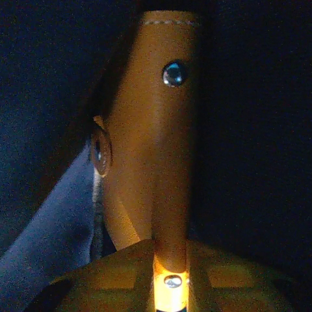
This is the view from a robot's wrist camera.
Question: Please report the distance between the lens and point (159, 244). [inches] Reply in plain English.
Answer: Point (159, 244) has a depth from the camera of 3.6 inches.

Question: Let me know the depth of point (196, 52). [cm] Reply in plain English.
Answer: In camera coordinates, point (196, 52) has a depth of 8.0 centimetres.

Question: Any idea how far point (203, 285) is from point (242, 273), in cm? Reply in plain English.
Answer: Taking depth into account, point (203, 285) and point (242, 273) are 1.5 centimetres apart.

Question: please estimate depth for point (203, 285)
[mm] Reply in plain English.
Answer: Looking through the camera, point (203, 285) is about 60 millimetres away.

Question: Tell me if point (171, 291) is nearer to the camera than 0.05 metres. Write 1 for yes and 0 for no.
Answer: 0

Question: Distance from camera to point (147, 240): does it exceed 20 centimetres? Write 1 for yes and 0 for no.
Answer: 0

